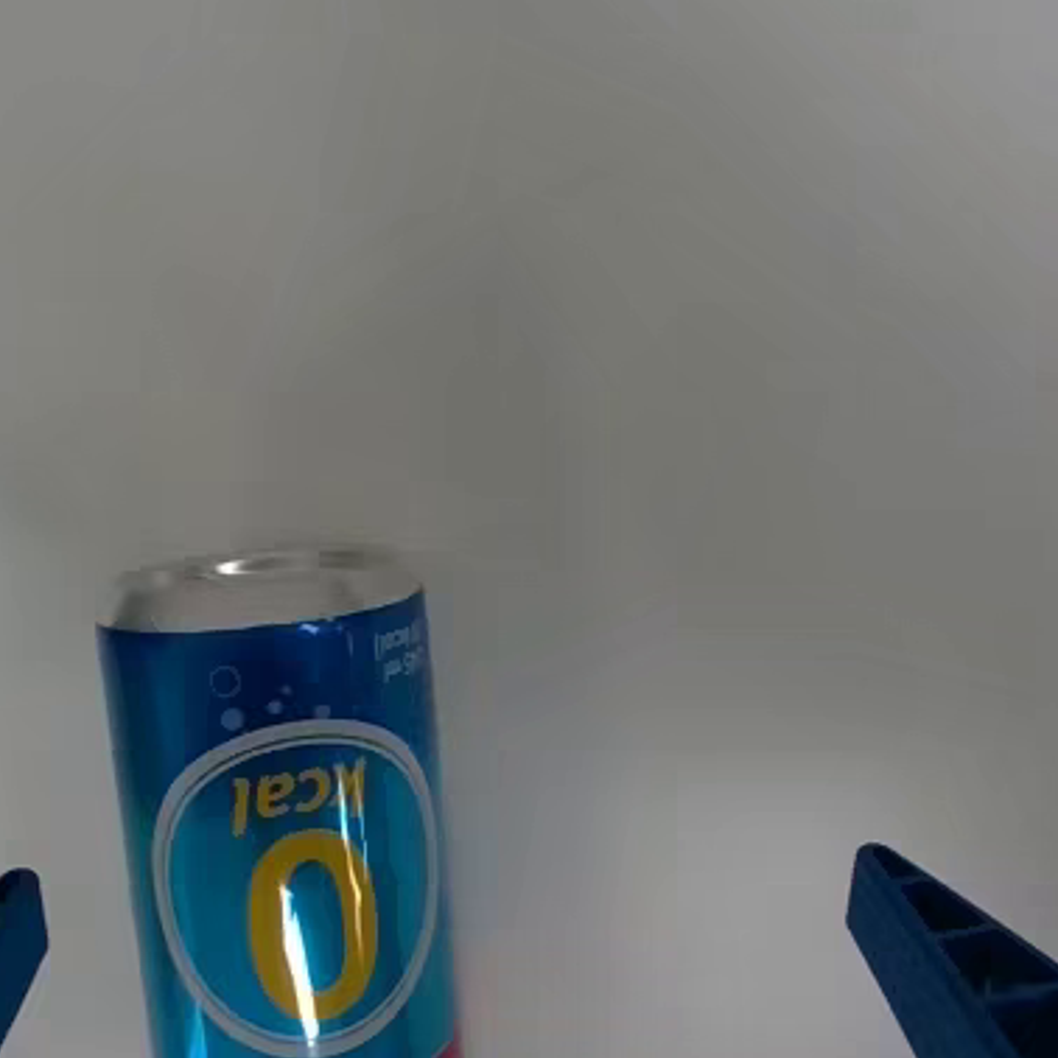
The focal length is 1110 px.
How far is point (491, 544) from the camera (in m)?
0.20
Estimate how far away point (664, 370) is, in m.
0.19
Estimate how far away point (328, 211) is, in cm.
19.4
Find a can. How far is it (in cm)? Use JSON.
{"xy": [278, 768], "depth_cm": 15.8}
